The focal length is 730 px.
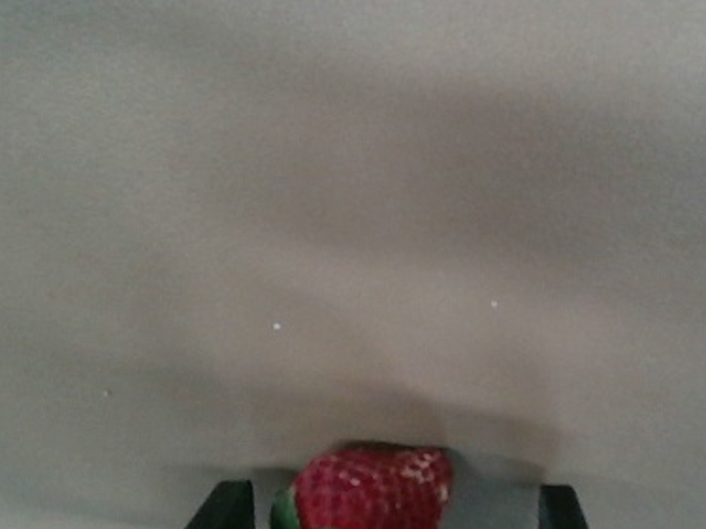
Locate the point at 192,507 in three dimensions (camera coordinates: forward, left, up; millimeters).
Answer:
(167, 35, -54)

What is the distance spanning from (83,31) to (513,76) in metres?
0.074

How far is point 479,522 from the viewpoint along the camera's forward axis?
159 millimetres

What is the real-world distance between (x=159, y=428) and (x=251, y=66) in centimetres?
7.9

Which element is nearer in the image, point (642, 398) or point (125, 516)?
point (642, 398)

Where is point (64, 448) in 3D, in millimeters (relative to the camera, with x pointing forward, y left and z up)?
(166, 61, -40)

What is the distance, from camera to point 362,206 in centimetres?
13.6

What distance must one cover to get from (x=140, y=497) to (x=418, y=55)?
0.114 metres

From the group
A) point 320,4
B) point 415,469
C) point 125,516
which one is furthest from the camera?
point 125,516

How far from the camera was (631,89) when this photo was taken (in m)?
0.120

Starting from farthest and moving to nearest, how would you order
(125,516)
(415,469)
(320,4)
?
(125,516), (415,469), (320,4)

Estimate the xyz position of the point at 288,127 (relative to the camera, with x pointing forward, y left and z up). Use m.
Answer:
(0.132, 0.011, 0.024)

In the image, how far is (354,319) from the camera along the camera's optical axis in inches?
5.69

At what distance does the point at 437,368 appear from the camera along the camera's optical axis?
0.479 ft

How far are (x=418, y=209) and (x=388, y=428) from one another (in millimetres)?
48

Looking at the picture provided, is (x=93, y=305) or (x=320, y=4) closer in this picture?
(x=320, y=4)

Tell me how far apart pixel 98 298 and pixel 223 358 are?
0.027 metres

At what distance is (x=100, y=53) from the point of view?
0.434ft

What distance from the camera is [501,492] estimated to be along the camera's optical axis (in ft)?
0.508

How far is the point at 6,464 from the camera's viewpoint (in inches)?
6.68

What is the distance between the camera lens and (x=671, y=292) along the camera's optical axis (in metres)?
0.133

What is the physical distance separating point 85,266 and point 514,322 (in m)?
0.084

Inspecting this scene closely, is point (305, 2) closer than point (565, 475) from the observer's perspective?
Yes
